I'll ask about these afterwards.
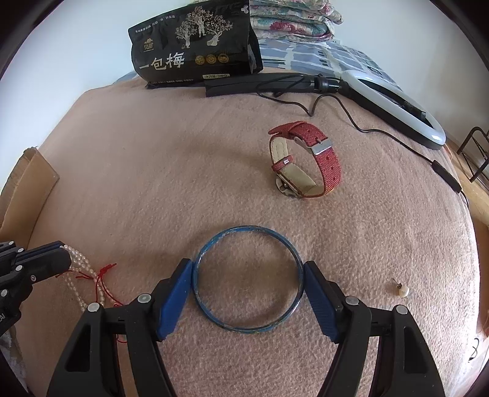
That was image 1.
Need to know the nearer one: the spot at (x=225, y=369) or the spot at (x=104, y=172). The spot at (x=225, y=369).
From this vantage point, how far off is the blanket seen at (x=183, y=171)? 6.3 inches.
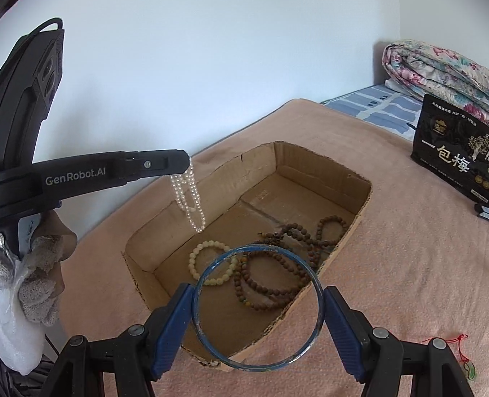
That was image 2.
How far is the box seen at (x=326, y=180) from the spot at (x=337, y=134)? 8.6 inches.
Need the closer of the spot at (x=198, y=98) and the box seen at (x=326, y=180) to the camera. The box seen at (x=326, y=180).
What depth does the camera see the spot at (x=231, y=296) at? 8.6 inches.
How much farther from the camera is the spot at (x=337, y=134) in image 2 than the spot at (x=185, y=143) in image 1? 10.5 inches.
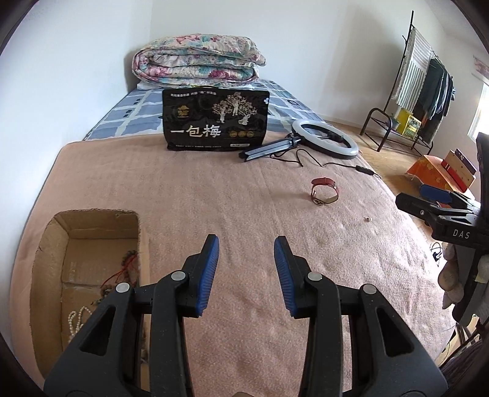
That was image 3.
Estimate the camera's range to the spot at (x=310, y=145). 21.0 inches.
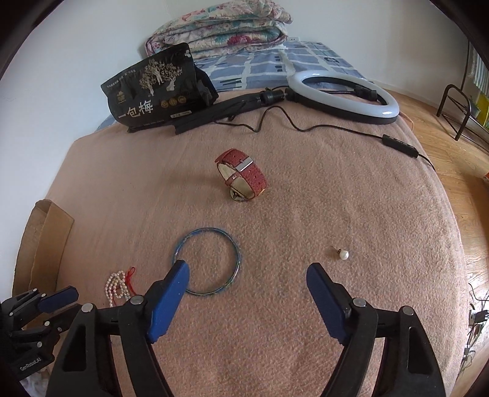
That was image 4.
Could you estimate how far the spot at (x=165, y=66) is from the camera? 9.0 inches.
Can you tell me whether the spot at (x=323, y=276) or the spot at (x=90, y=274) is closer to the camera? The spot at (x=323, y=276).
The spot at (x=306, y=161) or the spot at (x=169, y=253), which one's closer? The spot at (x=169, y=253).
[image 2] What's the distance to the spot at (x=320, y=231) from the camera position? 10.1 inches.
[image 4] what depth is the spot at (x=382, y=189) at 7.2 inches.
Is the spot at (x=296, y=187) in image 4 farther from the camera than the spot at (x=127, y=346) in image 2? Yes.
